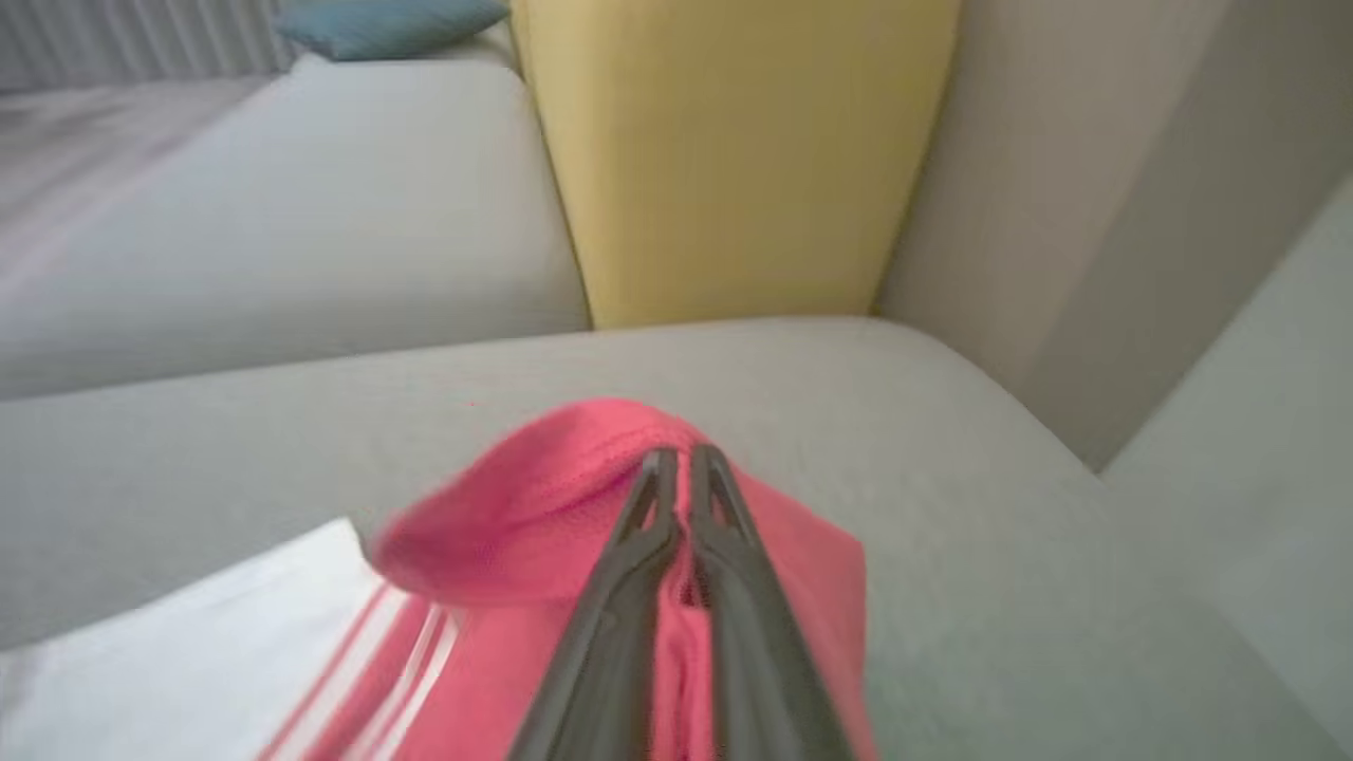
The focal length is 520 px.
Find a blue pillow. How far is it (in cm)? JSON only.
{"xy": [354, 30], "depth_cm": 116.7}
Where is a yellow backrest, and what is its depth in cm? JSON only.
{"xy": [740, 109], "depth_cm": 39.5}
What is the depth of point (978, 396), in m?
0.377
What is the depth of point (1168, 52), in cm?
29.4
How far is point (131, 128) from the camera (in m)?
1.955
